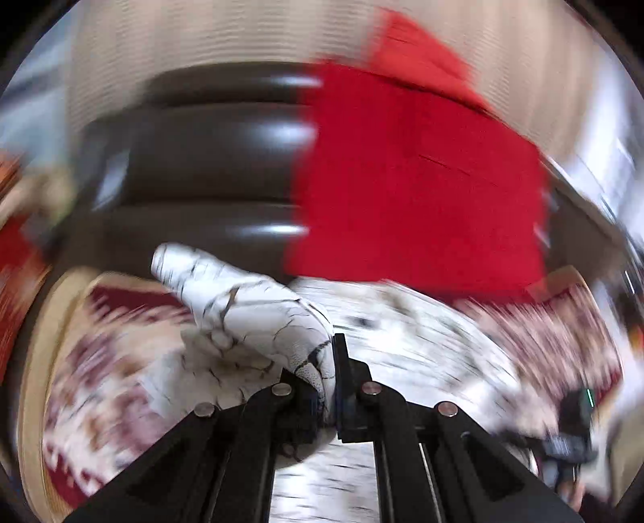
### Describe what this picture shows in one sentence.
A black gripper holds a white cloth with dark line patterns above a floral-patterned surface, with a bright red cloth draped over dark padded upholstery behind it.

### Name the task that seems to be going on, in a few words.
Picking up or folding cloth

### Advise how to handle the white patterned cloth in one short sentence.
Pinch a fold of the fabric gently and lift it slowly so it doesn't snag.

### is point (395, 178) further away than 76 cm from cam
(yes/no)
No.

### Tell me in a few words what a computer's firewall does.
Filters network traffic

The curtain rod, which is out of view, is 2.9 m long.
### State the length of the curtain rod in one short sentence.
The curtain rod is 2.9 m long.

